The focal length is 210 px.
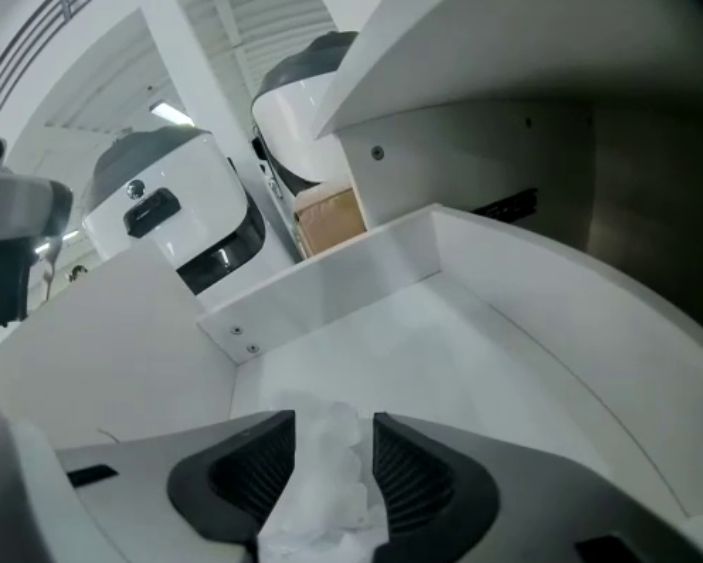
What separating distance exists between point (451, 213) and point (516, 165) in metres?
0.191

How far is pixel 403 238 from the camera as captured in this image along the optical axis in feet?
0.757

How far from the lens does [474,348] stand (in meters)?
0.164

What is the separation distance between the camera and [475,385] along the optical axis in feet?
0.456

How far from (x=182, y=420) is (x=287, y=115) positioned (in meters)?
0.690

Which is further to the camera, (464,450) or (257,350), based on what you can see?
(257,350)

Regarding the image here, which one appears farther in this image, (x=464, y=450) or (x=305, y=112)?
(x=305, y=112)

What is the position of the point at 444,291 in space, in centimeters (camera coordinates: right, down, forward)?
(10.4, 1.0, 23.0)

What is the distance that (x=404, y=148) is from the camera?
21.4 cm

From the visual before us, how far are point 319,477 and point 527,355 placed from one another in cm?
18.6

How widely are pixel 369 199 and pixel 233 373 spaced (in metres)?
0.259

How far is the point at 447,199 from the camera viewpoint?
251mm

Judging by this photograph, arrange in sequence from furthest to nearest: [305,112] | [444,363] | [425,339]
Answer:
[305,112], [425,339], [444,363]

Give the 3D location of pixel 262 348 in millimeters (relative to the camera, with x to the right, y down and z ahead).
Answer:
(-109, 81, 240)

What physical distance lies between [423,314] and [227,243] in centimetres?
58.3

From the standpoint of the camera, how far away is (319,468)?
0.121 m

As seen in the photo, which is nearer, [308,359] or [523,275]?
[523,275]

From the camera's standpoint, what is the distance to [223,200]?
0.551m

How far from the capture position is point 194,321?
0.205 m

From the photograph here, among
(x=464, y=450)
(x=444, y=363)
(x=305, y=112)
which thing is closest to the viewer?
(x=464, y=450)

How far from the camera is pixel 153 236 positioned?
46.4cm

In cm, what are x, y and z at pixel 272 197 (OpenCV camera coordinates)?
(-45.2, -49.7, 117.5)

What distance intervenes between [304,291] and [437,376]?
0.153 m
